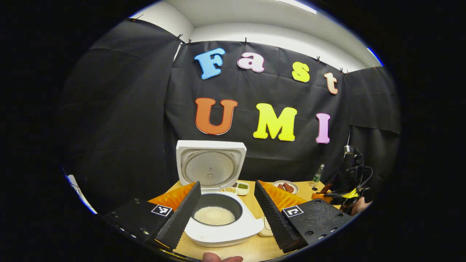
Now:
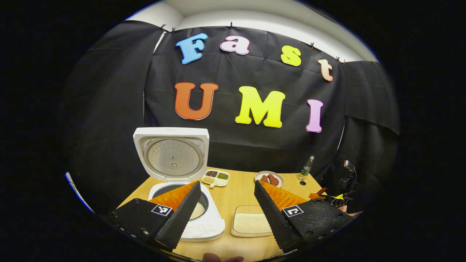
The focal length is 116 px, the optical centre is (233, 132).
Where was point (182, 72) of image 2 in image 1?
[202, 88]
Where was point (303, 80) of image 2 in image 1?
[312, 95]
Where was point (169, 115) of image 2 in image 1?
[189, 129]
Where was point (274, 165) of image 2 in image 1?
[288, 175]
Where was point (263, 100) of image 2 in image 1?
[277, 116]
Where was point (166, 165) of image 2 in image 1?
[202, 175]
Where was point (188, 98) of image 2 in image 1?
[209, 114]
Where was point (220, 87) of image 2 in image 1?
[239, 104]
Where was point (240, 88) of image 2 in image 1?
[257, 106]
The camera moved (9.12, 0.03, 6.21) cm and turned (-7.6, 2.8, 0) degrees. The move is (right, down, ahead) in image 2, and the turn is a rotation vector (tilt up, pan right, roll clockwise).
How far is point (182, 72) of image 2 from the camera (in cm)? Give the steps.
In image 1: (202, 88)
Lens distortion: too large to triangulate
Estimated depth ≈ 65.8 cm
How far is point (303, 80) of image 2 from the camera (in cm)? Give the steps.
In image 1: (312, 95)
Lens distortion: too large to triangulate
Estimated depth ≈ 69.5 cm
